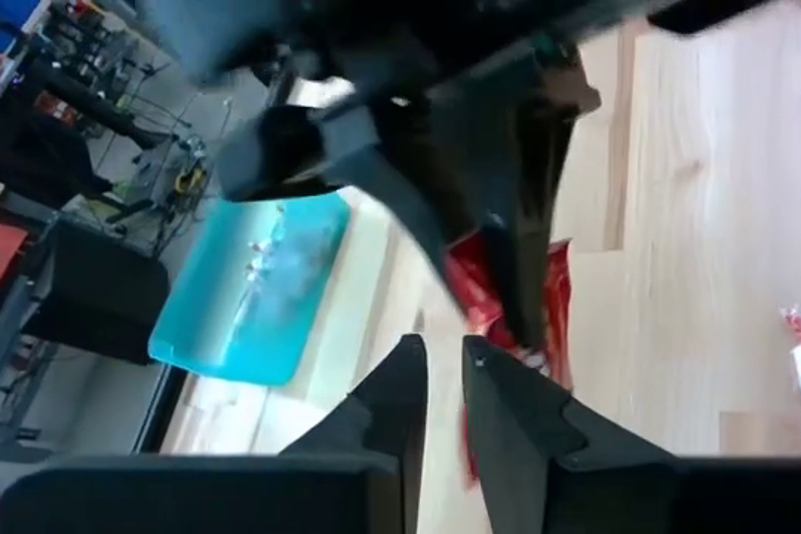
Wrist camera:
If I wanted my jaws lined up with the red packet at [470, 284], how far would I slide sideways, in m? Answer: 0.010 metres right.
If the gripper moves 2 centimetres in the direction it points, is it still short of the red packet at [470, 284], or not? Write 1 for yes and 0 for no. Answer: 1
